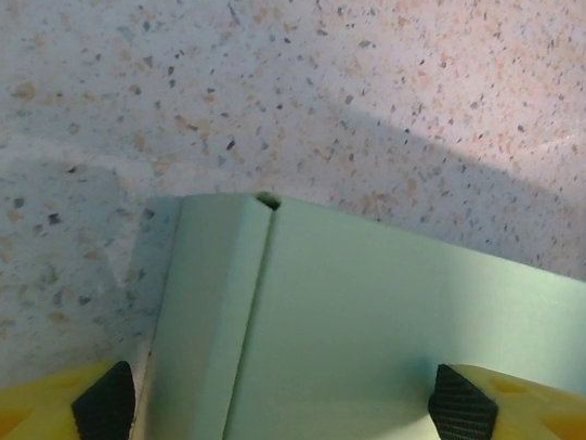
the point at (x=393, y=158) to the point at (x=534, y=157) straight line (centimetres): 7.7
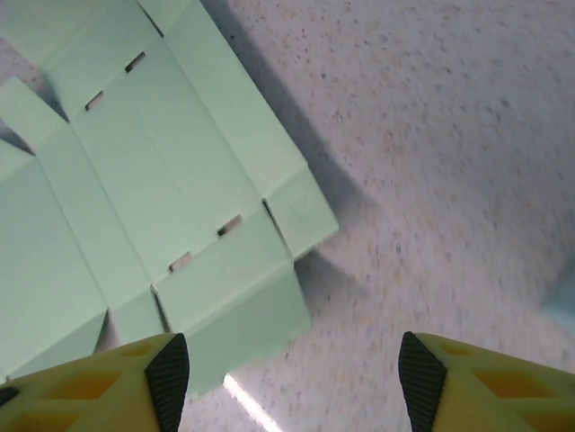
the point at (x=517, y=322) to the point at (x=271, y=67) straight line (centimetres): 21.7
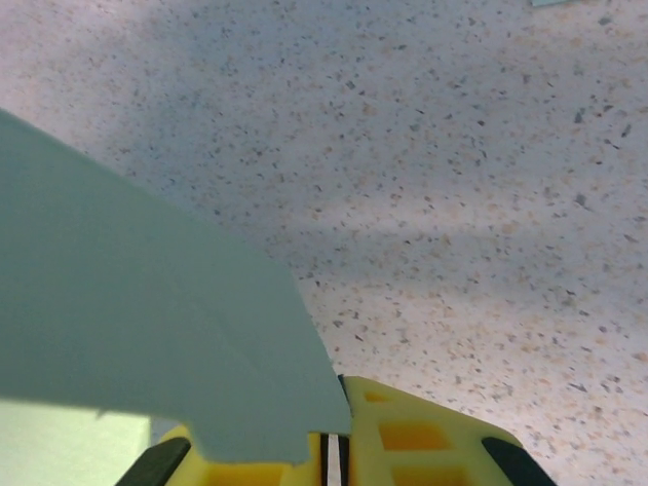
the point at (x=446, y=347) to the point at (x=337, y=36) straight line (centimetres): 15.6
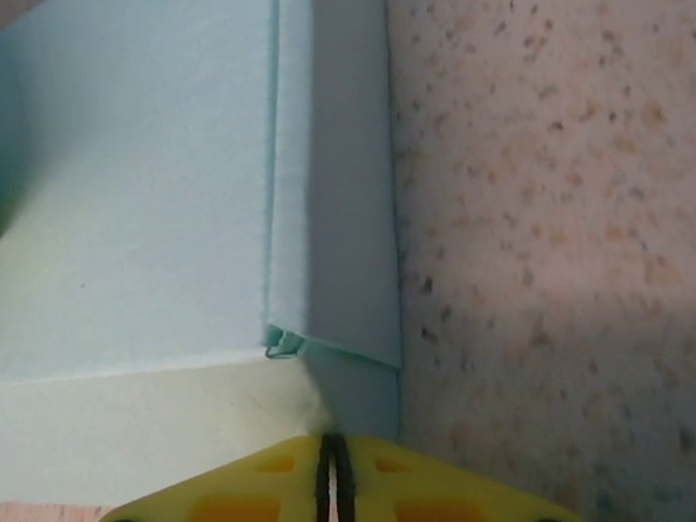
the point at (x=627, y=318) to the point at (x=675, y=220) straight line (centimetres): 1.9
